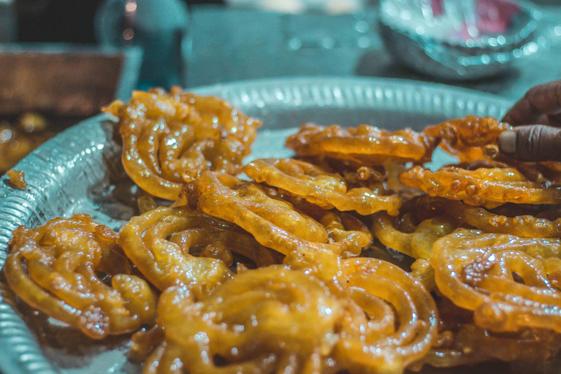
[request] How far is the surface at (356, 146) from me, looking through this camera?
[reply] 351 mm
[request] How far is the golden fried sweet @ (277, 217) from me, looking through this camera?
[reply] 306 mm
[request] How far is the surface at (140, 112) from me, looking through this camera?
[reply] 392 mm
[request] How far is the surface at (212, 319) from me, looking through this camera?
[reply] 258 mm
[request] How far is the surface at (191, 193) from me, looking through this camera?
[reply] 327 mm
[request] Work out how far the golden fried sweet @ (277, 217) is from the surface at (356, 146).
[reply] 74 mm
